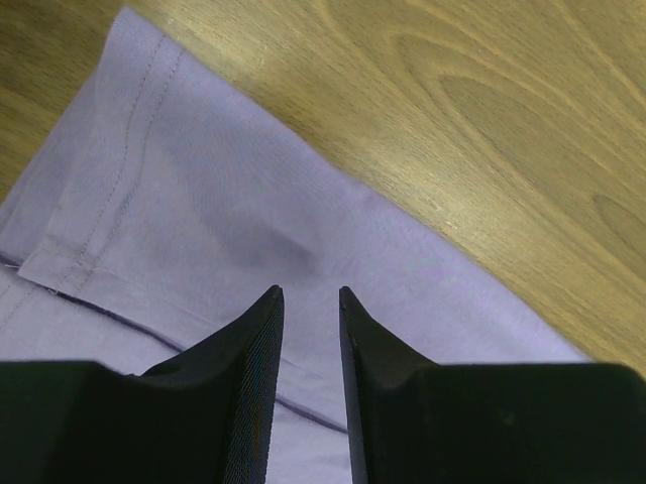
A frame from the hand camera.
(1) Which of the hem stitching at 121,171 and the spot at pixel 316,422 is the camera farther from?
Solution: The spot at pixel 316,422 sits farther back.
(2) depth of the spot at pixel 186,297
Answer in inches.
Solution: Looks like 7 inches.
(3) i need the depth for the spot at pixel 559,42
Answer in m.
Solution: About 0.16 meters.
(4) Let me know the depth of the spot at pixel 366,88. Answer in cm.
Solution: Roughly 15 centimeters.
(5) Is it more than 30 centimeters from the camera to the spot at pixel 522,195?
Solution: No
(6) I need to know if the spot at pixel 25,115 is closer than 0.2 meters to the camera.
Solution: Yes
